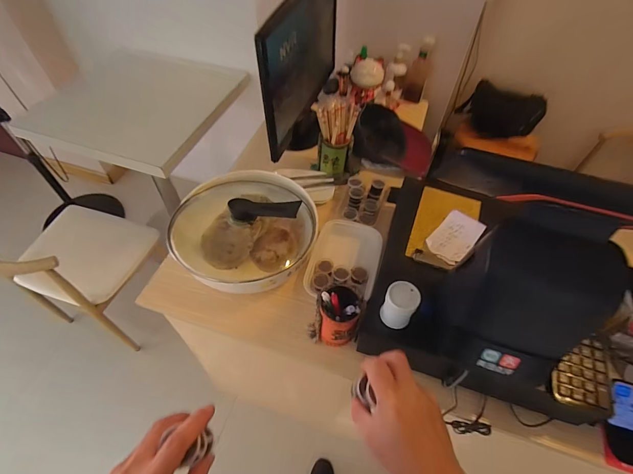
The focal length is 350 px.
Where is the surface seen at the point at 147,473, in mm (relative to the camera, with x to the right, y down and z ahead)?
(-151, 211, 314)

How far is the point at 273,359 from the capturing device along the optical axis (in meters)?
1.150

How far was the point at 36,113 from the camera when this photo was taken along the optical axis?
142.8 centimetres

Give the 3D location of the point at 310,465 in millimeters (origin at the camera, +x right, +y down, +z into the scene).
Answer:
(-21, 762, 1175)

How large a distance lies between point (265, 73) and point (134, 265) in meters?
0.847

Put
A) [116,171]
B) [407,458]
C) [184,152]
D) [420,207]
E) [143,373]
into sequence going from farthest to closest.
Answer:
[116,171]
[143,373]
[184,152]
[420,207]
[407,458]

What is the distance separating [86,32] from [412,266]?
159.6 centimetres

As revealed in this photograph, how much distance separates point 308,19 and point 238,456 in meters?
1.324

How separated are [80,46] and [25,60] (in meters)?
0.207

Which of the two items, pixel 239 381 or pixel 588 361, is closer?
pixel 588 361

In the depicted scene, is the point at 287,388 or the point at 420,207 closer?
the point at 420,207

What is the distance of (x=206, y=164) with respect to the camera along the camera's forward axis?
1.657m

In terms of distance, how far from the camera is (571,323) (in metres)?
0.484

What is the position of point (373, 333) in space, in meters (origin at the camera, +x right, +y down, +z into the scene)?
(0.103, 0.175, 0.637)

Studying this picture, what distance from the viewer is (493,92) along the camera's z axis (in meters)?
1.156

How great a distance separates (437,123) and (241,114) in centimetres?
87.4

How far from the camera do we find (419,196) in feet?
2.599

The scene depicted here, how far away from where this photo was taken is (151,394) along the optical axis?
1.437m

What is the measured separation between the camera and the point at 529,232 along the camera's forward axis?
0.499 meters

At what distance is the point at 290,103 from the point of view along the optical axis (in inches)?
34.28

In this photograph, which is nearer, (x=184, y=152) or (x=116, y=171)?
(x=184, y=152)

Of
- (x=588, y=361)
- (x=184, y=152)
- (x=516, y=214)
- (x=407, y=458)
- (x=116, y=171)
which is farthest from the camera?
(x=116, y=171)

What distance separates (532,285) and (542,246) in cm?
6.0
